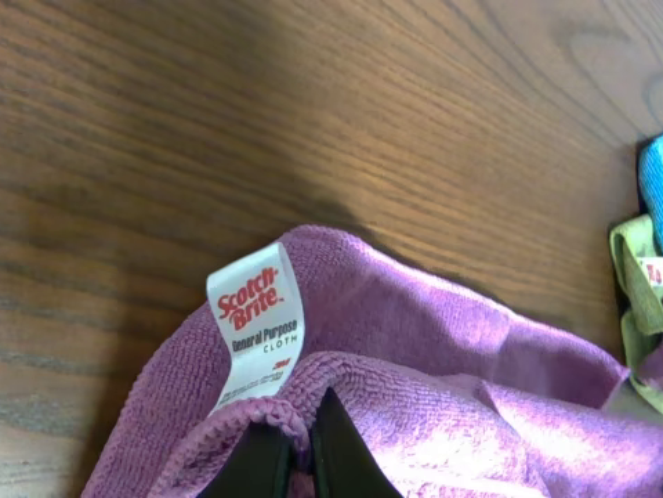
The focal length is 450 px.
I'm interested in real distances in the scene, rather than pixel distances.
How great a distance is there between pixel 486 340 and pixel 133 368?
0.18m

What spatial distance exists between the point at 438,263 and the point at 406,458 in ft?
0.36

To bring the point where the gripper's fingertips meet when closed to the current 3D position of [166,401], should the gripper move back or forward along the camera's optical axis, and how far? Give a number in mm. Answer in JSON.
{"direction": "forward", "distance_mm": 39}

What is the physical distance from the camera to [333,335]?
0.17 meters

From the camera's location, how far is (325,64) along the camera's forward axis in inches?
7.27

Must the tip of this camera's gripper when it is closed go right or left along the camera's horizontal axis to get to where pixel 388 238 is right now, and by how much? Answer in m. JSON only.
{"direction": "right", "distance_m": 0.034}

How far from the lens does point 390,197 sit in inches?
8.23

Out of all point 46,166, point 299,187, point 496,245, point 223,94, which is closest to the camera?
point 46,166

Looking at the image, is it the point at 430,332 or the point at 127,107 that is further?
the point at 430,332

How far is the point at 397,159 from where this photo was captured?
21.1 centimetres

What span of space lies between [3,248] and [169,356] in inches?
2.23

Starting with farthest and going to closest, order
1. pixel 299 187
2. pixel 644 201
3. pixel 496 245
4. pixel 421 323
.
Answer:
pixel 644 201
pixel 496 245
pixel 421 323
pixel 299 187

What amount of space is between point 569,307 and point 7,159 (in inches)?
12.83

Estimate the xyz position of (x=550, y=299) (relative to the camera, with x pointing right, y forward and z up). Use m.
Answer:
(0.140, 0.299, -0.032)

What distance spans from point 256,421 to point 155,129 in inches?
4.22

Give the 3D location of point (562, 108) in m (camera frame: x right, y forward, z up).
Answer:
(0.150, 0.302, 0.091)

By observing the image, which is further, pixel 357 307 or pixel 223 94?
pixel 357 307

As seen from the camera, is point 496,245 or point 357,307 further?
point 496,245

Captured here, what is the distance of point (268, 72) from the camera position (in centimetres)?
16.9

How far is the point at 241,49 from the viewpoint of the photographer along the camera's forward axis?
0.16 meters

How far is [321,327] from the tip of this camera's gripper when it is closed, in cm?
7.3

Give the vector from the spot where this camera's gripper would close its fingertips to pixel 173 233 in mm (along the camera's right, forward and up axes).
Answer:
(-45, 53, 39)

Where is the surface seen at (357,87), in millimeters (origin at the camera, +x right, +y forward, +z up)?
(11, 195, 70)

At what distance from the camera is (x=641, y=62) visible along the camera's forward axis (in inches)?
14.74

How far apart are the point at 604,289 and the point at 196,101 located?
1.065ft

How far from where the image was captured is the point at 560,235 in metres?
0.30

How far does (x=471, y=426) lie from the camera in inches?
6.01
